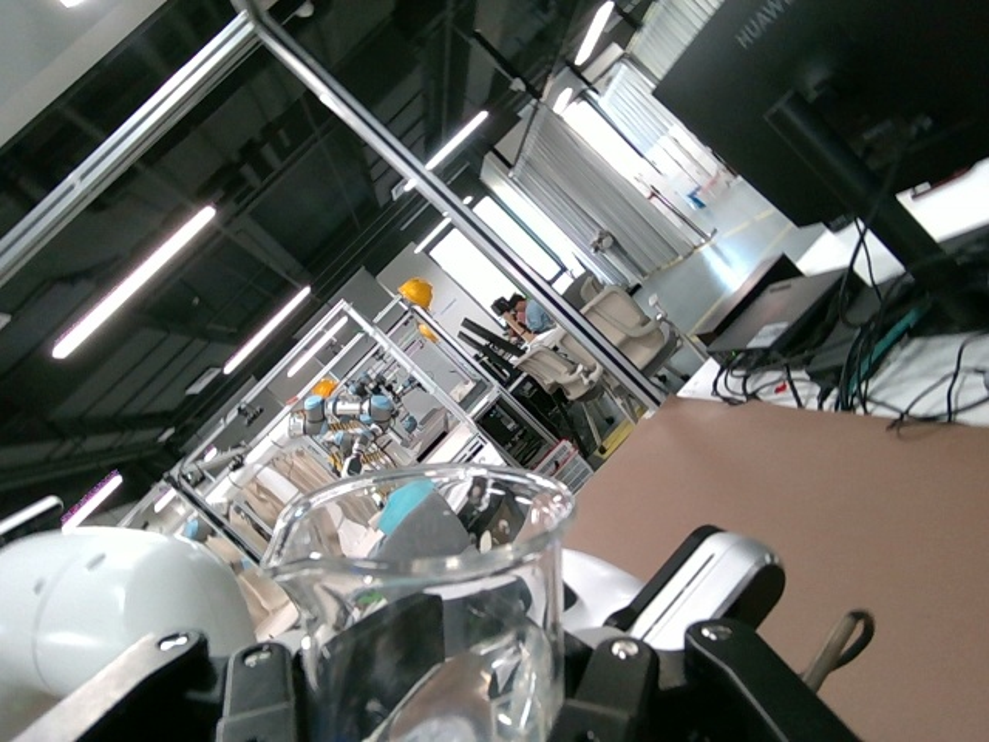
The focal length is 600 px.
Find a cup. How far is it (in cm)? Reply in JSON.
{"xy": [421, 575], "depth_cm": 9.3}
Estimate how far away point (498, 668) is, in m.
0.10
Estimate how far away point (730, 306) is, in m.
1.22
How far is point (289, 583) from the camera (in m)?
0.10
